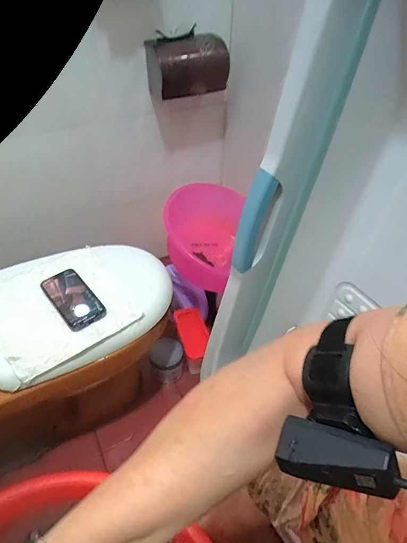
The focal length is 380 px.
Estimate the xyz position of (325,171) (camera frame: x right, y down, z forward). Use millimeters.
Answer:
(272, -222, 840)

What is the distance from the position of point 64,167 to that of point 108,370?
0.74 metres

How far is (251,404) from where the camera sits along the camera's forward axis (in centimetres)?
27.0

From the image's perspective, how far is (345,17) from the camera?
493mm

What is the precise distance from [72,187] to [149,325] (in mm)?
713

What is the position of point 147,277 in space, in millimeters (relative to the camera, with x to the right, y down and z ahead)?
(-128, 13, 865)

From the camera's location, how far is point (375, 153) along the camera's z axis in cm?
71.1

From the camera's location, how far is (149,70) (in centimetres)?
107.3

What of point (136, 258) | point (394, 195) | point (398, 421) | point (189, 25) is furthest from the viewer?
point (189, 25)

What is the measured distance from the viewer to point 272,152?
0.65 m

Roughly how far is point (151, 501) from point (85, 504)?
0.149ft

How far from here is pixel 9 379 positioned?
0.69 meters

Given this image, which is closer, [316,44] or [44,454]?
[316,44]

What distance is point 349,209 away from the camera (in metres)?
0.92

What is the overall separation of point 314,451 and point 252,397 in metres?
0.05

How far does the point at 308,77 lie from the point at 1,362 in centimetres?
71.1

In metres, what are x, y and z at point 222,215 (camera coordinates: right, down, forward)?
(0.058, -0.172, 1.170)

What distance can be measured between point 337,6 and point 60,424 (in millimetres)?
1035

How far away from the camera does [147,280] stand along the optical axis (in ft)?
2.82

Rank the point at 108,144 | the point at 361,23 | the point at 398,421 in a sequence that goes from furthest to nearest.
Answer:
the point at 108,144 > the point at 361,23 > the point at 398,421

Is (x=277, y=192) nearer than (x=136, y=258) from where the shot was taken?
Yes

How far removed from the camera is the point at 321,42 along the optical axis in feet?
1.73

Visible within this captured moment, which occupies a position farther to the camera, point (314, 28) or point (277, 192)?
point (277, 192)
